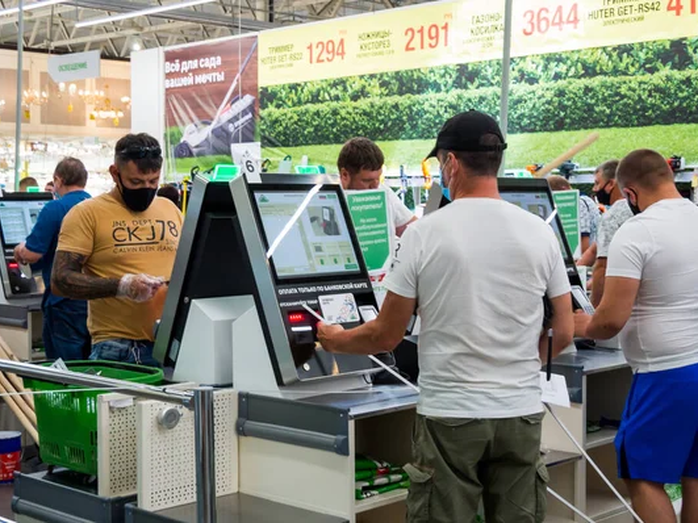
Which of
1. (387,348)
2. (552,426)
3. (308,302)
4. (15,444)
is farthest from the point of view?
(15,444)

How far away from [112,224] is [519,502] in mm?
1916

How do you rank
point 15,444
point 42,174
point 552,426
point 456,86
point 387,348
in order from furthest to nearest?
point 42,174
point 456,86
point 15,444
point 552,426
point 387,348

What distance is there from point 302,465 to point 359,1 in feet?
63.0

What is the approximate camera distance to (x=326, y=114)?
1281cm

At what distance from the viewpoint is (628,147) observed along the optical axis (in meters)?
9.61

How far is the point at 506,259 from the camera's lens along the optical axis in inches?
96.8

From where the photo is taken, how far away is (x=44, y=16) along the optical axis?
21.0 metres

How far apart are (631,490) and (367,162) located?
77.3 inches

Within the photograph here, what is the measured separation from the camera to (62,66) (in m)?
13.2

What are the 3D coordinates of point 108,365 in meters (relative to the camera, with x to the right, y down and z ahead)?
(-0.81, 0.35, 3.43)

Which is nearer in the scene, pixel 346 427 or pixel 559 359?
pixel 346 427

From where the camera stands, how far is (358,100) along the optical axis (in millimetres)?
12359

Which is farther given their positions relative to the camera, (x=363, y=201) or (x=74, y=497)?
(x=363, y=201)

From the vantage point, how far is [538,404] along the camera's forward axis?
8.34 ft

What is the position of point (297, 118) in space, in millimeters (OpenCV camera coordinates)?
(-661, -1838, 13159)

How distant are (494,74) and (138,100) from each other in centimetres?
686

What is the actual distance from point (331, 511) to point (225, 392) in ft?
1.62

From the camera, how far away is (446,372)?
248cm

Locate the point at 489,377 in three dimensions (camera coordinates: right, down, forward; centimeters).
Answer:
(34, 28, 246)

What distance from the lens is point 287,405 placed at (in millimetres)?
2932

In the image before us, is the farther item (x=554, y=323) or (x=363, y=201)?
(x=363, y=201)

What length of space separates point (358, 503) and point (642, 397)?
1093mm
